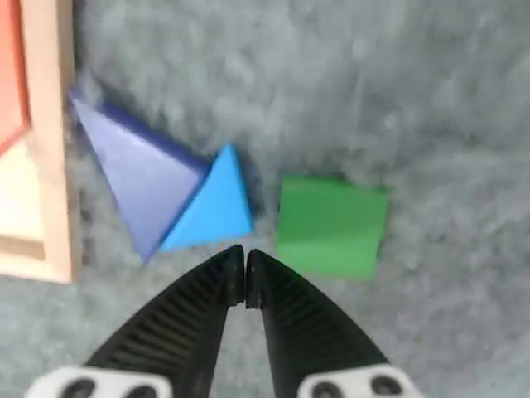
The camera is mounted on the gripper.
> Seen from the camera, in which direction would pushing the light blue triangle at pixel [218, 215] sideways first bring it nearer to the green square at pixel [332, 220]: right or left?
right
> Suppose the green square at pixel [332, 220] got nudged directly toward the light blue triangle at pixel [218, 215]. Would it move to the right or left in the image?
left
